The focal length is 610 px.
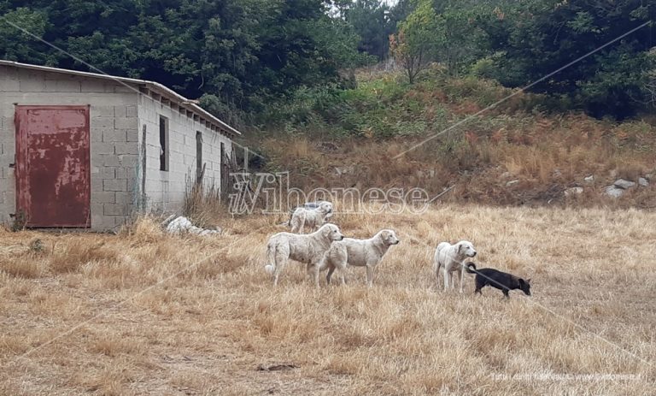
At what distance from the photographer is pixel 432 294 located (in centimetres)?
864

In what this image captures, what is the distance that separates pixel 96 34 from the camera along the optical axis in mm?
26297

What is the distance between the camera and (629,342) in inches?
256

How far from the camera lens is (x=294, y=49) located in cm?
3064

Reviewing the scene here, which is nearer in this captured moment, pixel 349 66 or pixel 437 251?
pixel 437 251

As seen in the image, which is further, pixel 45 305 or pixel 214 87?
pixel 214 87

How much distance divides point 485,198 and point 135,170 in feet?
47.3

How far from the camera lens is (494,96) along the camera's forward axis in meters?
32.4

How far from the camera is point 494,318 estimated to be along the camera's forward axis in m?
7.36

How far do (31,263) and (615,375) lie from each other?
814 cm

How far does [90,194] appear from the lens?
44.5ft

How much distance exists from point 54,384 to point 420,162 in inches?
893

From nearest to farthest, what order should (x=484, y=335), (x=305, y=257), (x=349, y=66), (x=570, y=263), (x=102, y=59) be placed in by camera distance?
(x=484, y=335) → (x=305, y=257) → (x=570, y=263) → (x=102, y=59) → (x=349, y=66)

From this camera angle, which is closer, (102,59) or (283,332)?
(283,332)

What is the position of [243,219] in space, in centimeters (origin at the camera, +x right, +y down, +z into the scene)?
(-256, 65, 1848)

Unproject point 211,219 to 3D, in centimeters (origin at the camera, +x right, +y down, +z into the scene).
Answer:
(-323, 59, 1684)

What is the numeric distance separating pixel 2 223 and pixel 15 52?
14954 millimetres

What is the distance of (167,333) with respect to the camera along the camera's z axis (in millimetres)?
6605

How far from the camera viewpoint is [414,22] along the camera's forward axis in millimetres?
37812

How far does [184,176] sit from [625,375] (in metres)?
14.5

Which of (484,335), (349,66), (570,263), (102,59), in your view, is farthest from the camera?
(349,66)

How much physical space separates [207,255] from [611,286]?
23.1 ft

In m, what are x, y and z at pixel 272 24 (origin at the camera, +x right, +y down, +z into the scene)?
(-2.74, -8.62, 30.23)
